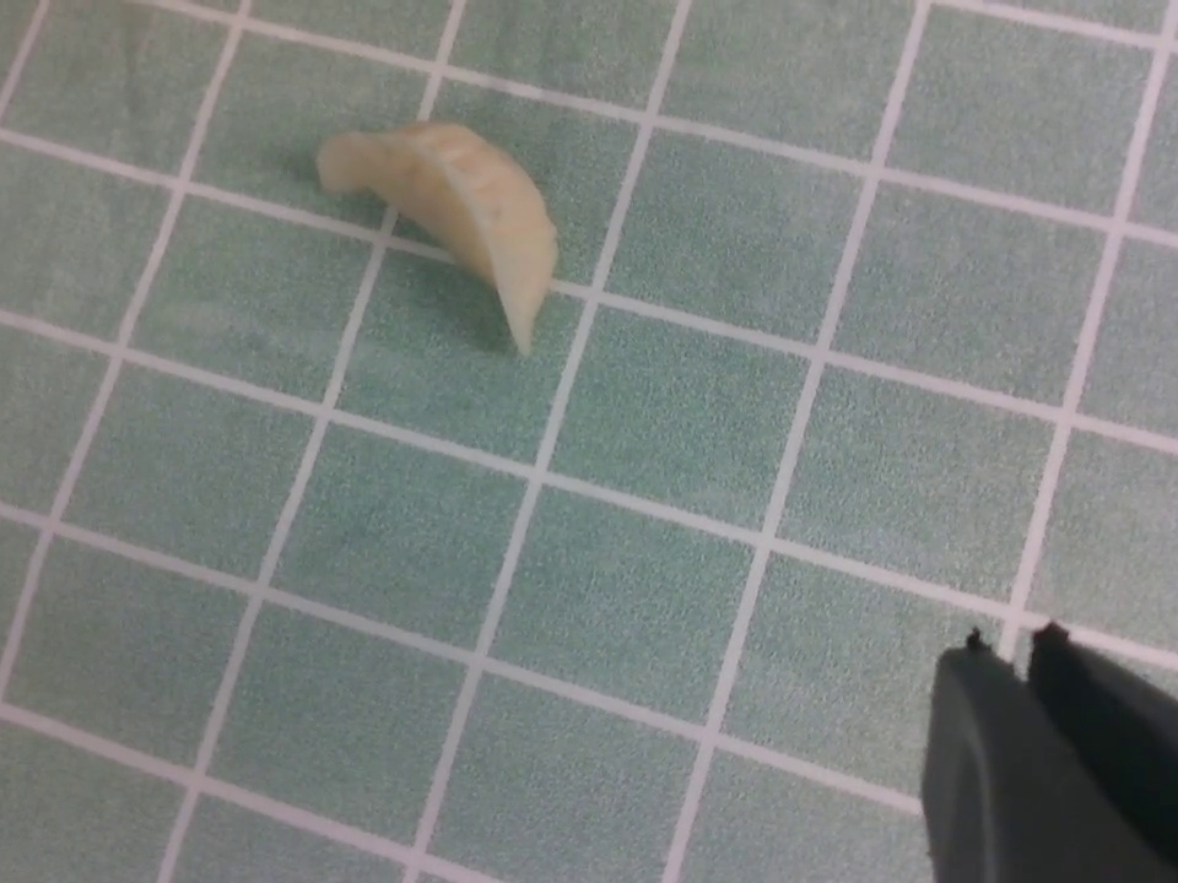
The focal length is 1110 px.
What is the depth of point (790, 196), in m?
0.23
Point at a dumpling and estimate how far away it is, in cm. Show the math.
Position in the image: (455, 185)
Opposite edges: (369, 133), (549, 282)
Size in pixels = sqrt((549 - 369)^2 + (282 - 133)^2) = 234 px
True size: about 4.7 cm
Distance from the camera = focal length * true size / size in pixels = 1110 * 4.7 / 234 = 22.3 cm
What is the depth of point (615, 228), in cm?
23.8
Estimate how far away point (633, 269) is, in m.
0.24
